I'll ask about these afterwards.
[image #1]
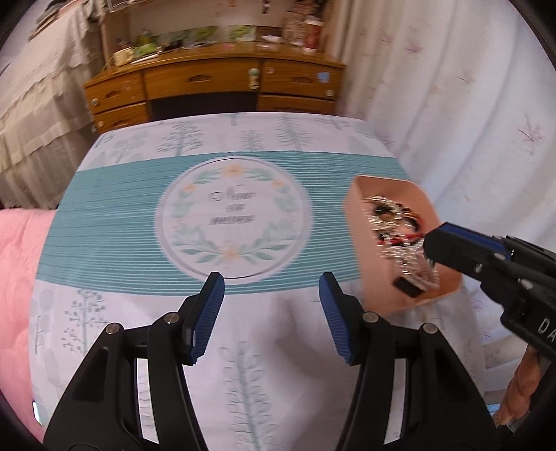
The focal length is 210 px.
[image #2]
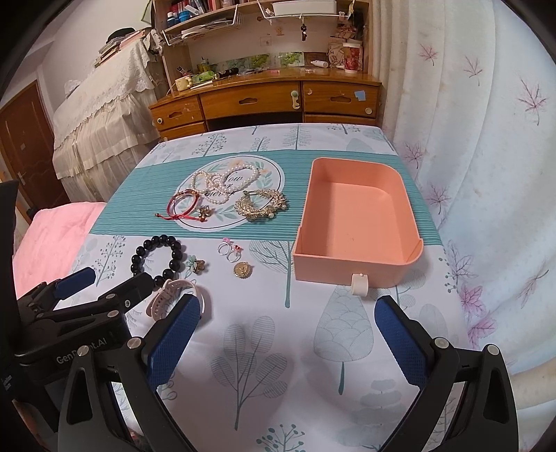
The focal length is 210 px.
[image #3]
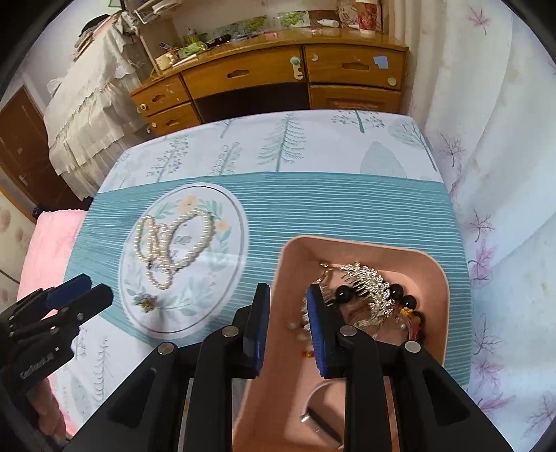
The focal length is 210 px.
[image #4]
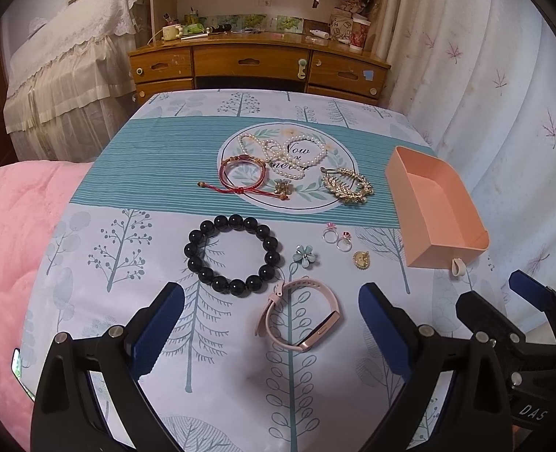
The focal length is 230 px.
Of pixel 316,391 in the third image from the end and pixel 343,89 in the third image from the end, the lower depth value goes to pixel 316,391 in the third image from the end.
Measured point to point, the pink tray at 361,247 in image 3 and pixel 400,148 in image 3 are 19.8 centimeters apart.
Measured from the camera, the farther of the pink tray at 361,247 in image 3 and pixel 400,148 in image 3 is pixel 400,148 in image 3.
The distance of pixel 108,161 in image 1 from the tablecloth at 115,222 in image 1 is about 17.2 centimeters.
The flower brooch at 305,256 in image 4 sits 21.5 centimeters from the camera.
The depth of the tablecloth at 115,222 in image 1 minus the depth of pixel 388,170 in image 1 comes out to -12.2 centimeters.
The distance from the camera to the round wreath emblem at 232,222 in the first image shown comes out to 26.2 centimeters.
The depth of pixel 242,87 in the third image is 67.0 centimeters.
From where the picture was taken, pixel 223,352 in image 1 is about 17.2 centimeters away.
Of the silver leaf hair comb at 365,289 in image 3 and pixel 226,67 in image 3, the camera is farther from pixel 226,67 in image 3.
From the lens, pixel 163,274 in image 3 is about 22.1 centimeters away.
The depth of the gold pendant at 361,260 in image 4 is 22.7 centimeters.
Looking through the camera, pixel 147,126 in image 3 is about 87.9 centimeters away.
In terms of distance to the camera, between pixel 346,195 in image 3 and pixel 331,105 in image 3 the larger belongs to pixel 331,105 in image 3.
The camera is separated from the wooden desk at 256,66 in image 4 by 77.5 centimeters.
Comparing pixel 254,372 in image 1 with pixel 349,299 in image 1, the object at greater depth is pixel 254,372 in image 1.
